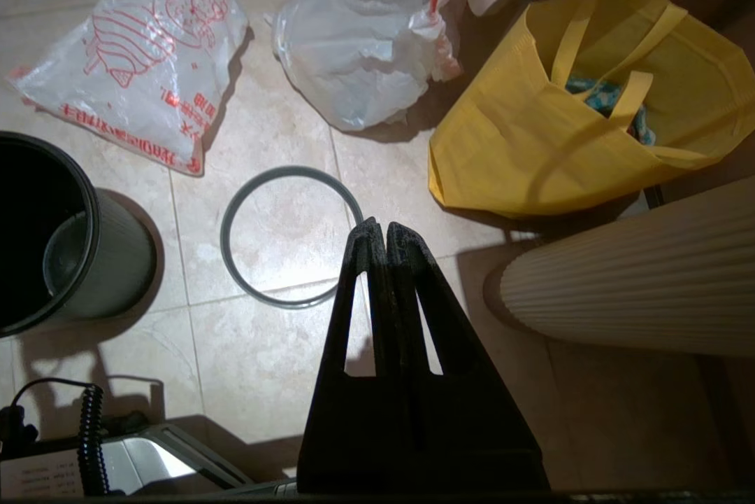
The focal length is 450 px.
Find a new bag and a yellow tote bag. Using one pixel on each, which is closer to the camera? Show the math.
New bag: pixel (132, 78), depth: about 71.8 cm
Yellow tote bag: pixel (586, 113), depth: about 48.2 cm
Comparison: 48.2 < 71.8
Closer to the camera: yellow tote bag
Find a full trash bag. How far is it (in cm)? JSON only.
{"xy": [356, 56], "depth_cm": 68.5}
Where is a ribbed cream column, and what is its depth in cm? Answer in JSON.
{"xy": [656, 280], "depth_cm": 40.7}
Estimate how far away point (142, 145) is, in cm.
77.0
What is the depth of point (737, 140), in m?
0.53
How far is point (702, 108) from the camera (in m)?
0.59
